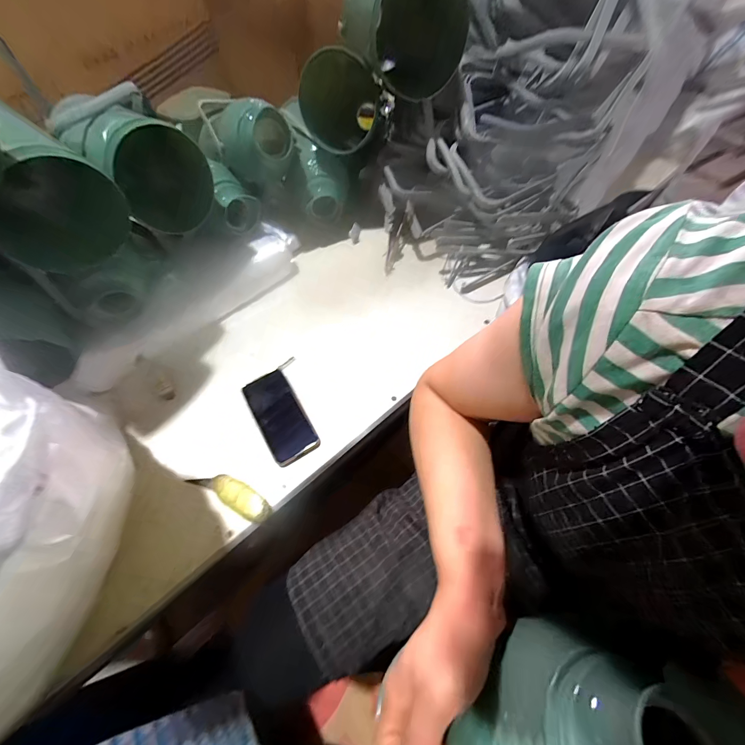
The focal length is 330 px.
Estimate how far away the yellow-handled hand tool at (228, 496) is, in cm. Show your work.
Edges: (191, 478), (261, 522)
True size across the line of sight ~ 12.4 cm
Size in pixels = sqrt((261 - 191)**2 + (522 - 478)**2) = 83 px
Depth = focal length * true size / size in pixels = 330 * 12.4 / 83 = 49.3 cm
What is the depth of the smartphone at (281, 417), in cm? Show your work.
Edges: (258, 378), (301, 457)
True size across the line of sight ~ 15.2 cm
Size in pixels = sqrt((301 - 258)**2 + (457 - 378)**2) = 90 px
Depth = focal length * true size / size in pixels = 330 * 15.2 / 90 = 55.7 cm
